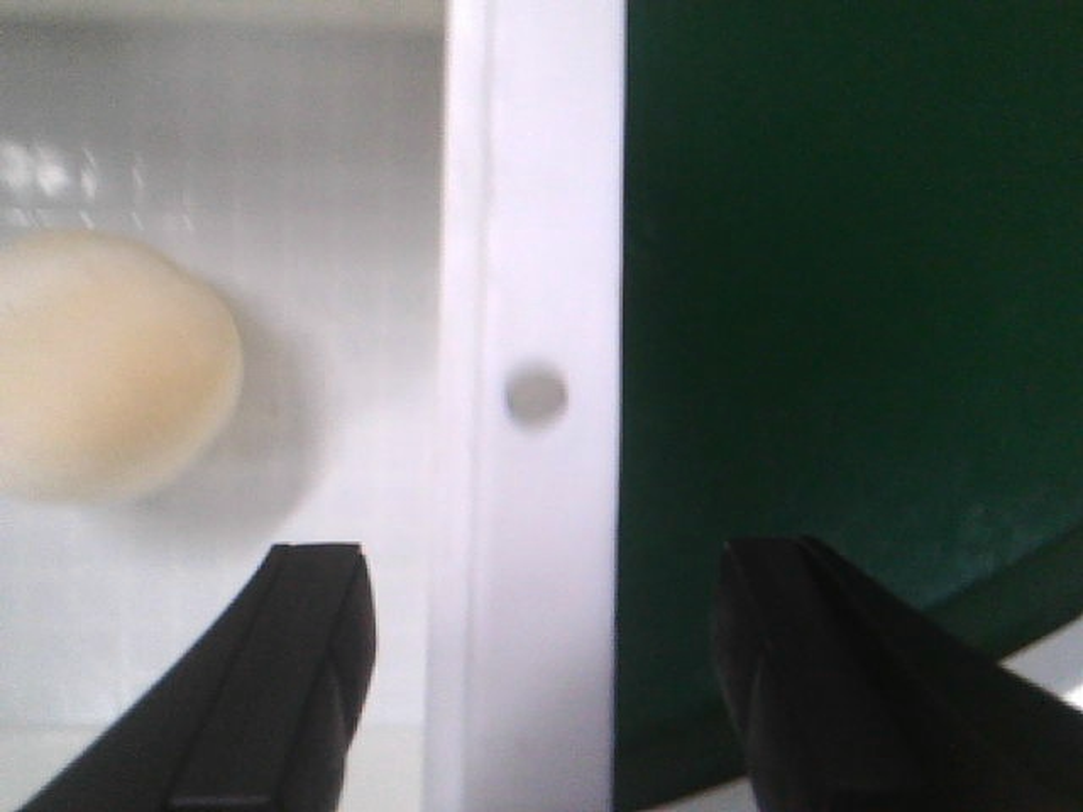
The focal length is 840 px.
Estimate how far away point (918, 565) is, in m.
0.30
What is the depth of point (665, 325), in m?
0.30
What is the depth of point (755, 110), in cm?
30.7
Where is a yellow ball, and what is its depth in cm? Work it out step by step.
Pixel: (102, 362)
Edge pixels: (121, 239), (121, 499)
Apparent span = 499 - 239 = 260 px
Physical span: about 7.7 cm
Depth = focal length * physical span / apparent span = 840 * 7.7 / 260 = 24.9 cm
